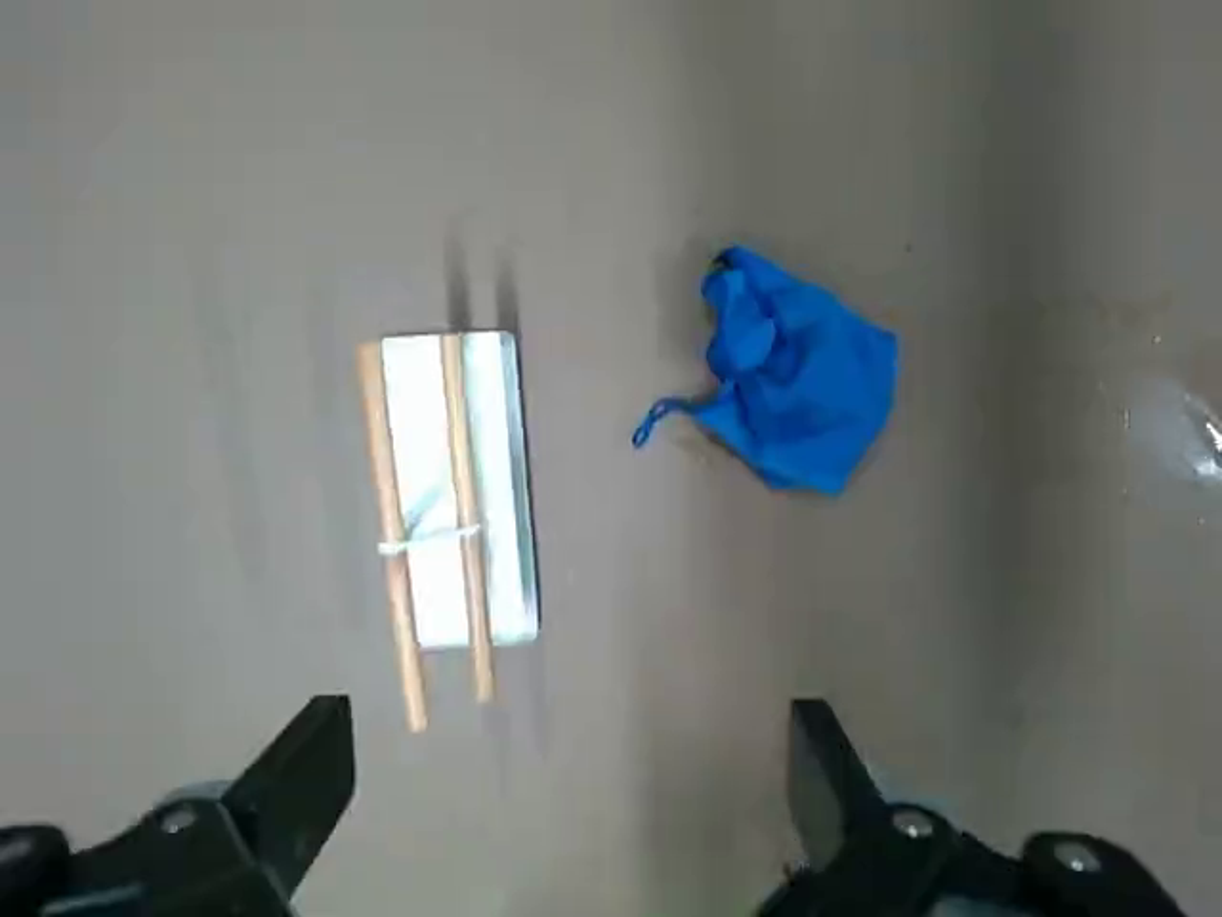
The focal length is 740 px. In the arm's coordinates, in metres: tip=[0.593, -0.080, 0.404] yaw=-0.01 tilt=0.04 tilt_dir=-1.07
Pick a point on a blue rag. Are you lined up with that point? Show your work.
Blue rag: at (804, 371)
Spot straight below the gripper: (600, 447)
Error right in the image ≈ 0.144 m
Error up in the image ≈ 0.056 m
Image right, in the arm's axes = (cos(yaw), sin(yaw)) = (cos(-0.01), sin(-0.01)) = (1.000, -0.010)
Image up, in the arm's axes = (-sin(yaw), cos(yaw)) = (0.010, 1.000)
Move = error right × image right + error up × image up = 0.144 × (1.000, -0.010) + 0.056 × (0.010, 1.000) = (0.145, 0.055) m
New position = tip + move = (0.593, -0.080) + (0.145, 0.055) = (0.738, -0.025) m
Length of the move = √(0.145² + 0.055²) = 0.155 m
Lined up (within 0.02 m)? 0.155 ≥ 0.02, so no
